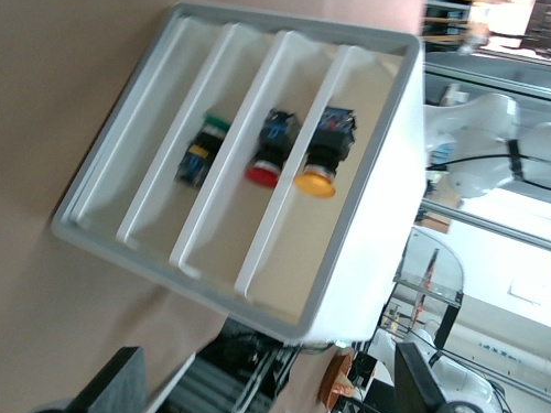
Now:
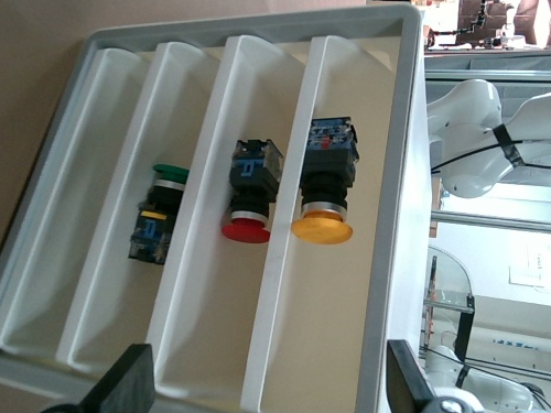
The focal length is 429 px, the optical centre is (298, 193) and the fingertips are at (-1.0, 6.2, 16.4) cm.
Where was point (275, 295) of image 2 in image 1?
[271, 223]
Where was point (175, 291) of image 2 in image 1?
[205, 207]
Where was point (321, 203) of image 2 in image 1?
[318, 167]
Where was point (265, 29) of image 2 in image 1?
[307, 30]
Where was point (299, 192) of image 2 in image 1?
[304, 156]
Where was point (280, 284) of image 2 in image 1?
[276, 217]
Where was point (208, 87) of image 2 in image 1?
[257, 64]
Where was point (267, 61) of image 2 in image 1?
[305, 53]
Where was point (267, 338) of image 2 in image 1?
[259, 250]
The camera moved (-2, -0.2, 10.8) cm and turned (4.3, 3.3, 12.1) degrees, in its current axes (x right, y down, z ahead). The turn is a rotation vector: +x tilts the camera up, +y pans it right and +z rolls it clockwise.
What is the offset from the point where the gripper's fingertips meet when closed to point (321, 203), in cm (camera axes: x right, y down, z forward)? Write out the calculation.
In image 1: (318, 167)
Lens distortion: small
With the camera's turn undone = (318, 167) rotated by (-4.3, -3.3, -12.1) degrees = (291, 198)
Disparity in x = 291 - 321 = -30 px
Pixels from centre = 291 - 298 = -7 px
Depth = (focal length × move right - pixels from centre × move ahead) / disparity = (429 × (-2) - (-7) × 10.8) / (-30) = (-858 - (-75.6)) / (-30) = -782.4 / (-30) = 26.1 cm
Right of the camera = (x - centre x) × depth / focal length = (321 - 298) × 26.1 / 429 = 1.4 cm
Down from the camera = (y - centre y) × depth / focal length = (203 - 193) × 26.1 / 429 = 0.6 cm
From the fingertips = (right, down, depth) - fingertips = (1.4, 0.6, 26.1) - (-1.0, 6.2, 16.4) = (2.4, -5.6, 9.7) cm
Between the fingers? no
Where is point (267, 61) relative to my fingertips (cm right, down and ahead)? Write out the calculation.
In image 1: (305, 53)
Lens distortion: small
With the camera's turn undone = (305, 53) rotated by (-4.3, -3.3, -12.1) degrees = (255, 91)
Disparity in y = 91 - 61 = 30 px
Pixels from centre = 91 - 193 = -102 px
Depth = (focal length × move down - pixels from centre × move ahead) / disparity = (429 × (-0.2) - (-102) × 10.8) / 30 = (-85.8 - (-1101.6)) / 30 = 1015.8 / 30 = 33.9 cm
Right of the camera = (x - centre x) × depth / focal length = (267 - 298) × 33.9 / 429 = -2.4 cm
Down from the camera = (y - centre y) × depth / focal length = (61 - 193) × 33.9 / 429 = -10.4 cm
From the fingertips = (right, down, depth) - fingertips = (-2.4, -10.4, 33.9) - (-1.0, 6.2, 16.4) = (-1.4, -16.6, 17.5) cm
Between the fingers? no
